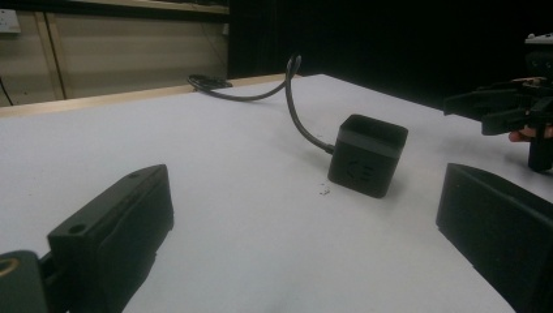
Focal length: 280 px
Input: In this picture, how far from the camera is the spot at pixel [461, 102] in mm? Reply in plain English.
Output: Roughly 374mm.
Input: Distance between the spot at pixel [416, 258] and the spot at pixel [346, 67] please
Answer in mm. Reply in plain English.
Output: 811mm
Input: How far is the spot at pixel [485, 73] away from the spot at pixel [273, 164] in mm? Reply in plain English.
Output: Roughly 609mm.
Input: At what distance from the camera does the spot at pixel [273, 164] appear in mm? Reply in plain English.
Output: It's 297mm away.
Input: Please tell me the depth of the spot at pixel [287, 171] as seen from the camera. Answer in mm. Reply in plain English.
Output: The depth is 290mm.
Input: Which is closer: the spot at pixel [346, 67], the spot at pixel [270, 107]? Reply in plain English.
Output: The spot at pixel [270, 107] is closer to the camera.
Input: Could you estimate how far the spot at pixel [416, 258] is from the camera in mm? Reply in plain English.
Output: Estimated at 207mm.
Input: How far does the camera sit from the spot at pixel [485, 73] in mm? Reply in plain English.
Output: 629mm from the camera.
